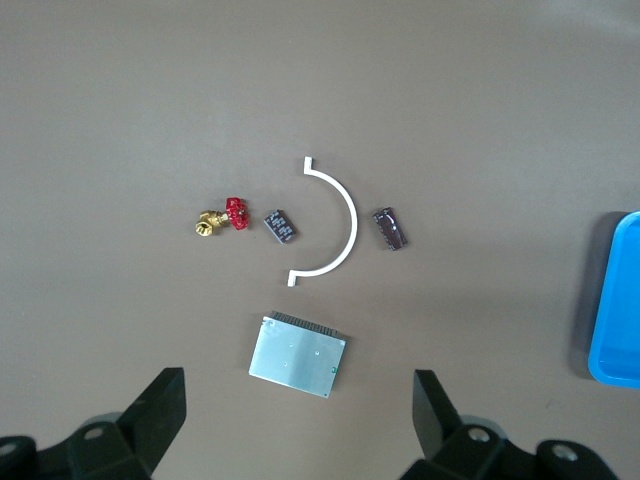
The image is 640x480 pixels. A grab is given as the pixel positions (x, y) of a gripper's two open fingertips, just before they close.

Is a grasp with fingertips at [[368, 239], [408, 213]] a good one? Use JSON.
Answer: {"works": true}

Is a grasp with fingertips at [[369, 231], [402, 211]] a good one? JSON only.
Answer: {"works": true}

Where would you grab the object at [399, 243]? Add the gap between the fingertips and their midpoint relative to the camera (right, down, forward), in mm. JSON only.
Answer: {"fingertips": [[375, 235], [403, 221]], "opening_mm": 47, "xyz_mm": [101, -24, 594]}

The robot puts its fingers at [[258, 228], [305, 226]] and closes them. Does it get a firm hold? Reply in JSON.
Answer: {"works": true}

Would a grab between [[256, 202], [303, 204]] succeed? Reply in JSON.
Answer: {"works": false, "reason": "slips"}

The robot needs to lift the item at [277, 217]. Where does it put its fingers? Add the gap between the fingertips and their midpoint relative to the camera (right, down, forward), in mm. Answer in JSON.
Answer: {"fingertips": [[269, 235], [293, 216]], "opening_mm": 48, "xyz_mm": [-64, -28, 601]}

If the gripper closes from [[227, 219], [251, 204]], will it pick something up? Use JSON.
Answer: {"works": true}

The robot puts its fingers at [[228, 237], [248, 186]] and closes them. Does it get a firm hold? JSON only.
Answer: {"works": true}

